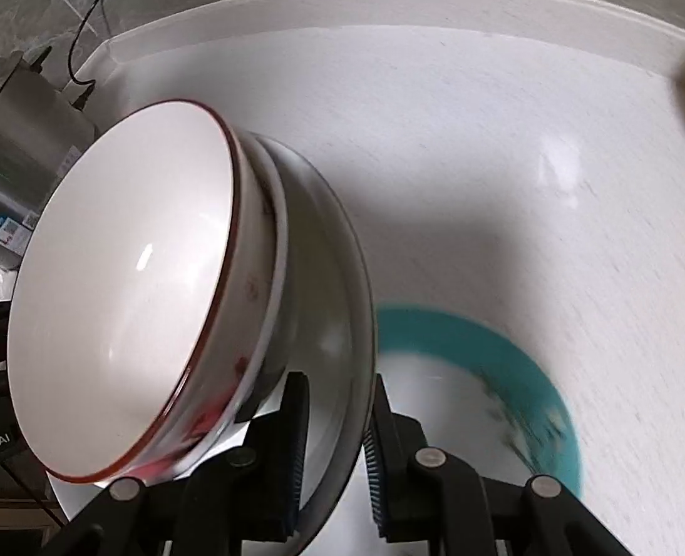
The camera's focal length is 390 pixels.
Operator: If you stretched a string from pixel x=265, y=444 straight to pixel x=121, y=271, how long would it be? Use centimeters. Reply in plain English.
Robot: About 11.5cm, straight-line.
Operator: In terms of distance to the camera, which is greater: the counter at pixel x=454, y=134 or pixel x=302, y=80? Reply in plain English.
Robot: Pixel x=302, y=80 is farther.
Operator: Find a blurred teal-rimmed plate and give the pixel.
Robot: x=517, y=372
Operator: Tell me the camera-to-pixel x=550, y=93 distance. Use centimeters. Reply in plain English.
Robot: Roughly 24.7cm from the viewpoint.
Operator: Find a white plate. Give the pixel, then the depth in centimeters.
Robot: x=329, y=291, 11.9cm
